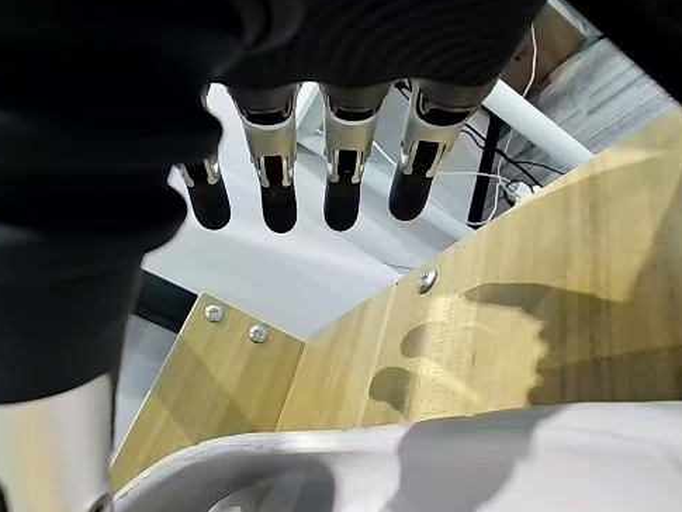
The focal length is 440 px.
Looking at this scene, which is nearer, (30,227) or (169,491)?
(30,227)

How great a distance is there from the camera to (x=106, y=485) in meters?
0.067

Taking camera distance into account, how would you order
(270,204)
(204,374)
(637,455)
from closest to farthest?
(637,455)
(270,204)
(204,374)

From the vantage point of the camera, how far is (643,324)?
0.382 feet

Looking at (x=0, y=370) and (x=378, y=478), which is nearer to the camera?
(x=0, y=370)

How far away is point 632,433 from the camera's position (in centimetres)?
8.4

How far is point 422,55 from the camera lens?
3.17 inches

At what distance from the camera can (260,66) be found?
0.078 m

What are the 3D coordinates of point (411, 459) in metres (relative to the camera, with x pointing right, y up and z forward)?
(0.017, -0.050, 0.107)

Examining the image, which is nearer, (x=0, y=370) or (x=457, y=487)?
(x=0, y=370)

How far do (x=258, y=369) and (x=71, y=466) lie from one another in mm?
368

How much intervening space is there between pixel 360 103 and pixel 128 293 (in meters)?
0.090

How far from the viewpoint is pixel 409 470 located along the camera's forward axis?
0.106m

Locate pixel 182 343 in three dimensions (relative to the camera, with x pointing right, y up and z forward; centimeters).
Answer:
(-14.6, -8.1, 39.1)

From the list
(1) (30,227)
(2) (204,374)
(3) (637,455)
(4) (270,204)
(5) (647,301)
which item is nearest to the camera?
(1) (30,227)

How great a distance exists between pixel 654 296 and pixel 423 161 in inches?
2.90

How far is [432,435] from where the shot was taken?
107 millimetres

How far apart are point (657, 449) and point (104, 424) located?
0.093 meters

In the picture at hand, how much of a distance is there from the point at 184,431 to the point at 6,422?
350 millimetres

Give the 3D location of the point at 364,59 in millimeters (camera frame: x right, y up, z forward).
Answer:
(4, 33, 79)

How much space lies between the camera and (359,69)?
81mm

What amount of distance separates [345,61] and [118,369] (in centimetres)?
6.2

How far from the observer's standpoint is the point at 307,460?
0.126m
